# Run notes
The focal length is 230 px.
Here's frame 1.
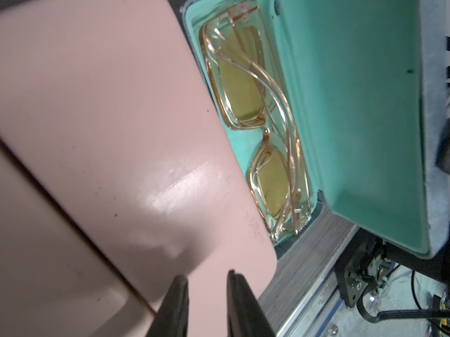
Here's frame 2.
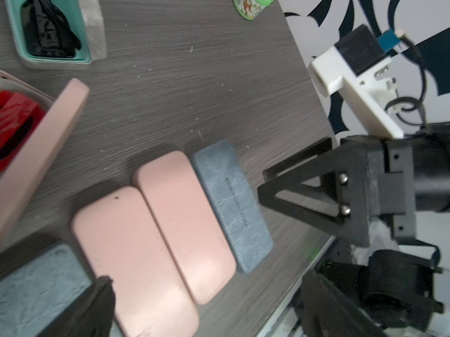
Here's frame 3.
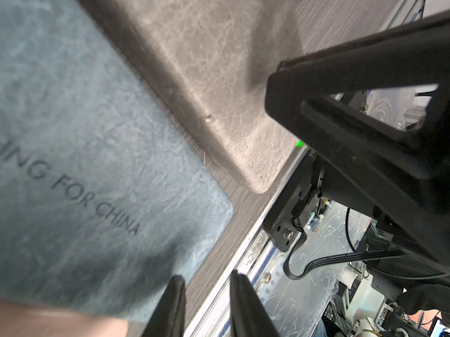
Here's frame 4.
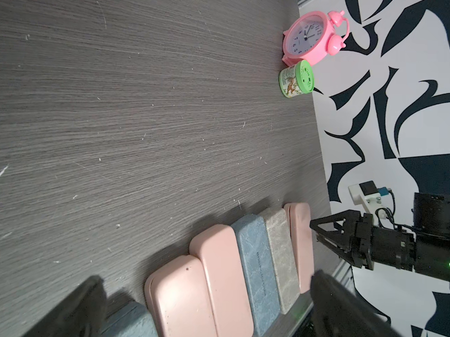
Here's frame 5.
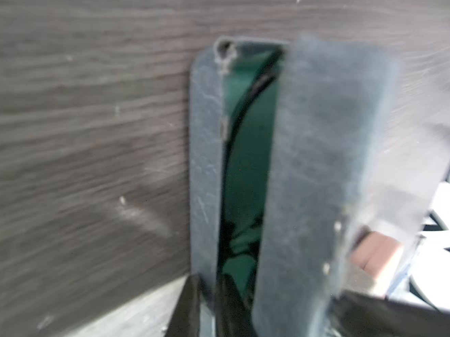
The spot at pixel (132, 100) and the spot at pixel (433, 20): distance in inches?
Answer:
8.3 inches
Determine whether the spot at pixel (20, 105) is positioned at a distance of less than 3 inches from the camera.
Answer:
yes
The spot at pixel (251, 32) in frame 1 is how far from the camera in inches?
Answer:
5.0 inches
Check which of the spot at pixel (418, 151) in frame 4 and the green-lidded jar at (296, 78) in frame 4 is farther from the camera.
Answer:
the spot at pixel (418, 151) in frame 4
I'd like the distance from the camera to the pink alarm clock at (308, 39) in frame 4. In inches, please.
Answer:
20.3 inches
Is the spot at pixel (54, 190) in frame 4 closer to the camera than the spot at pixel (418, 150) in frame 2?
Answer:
no
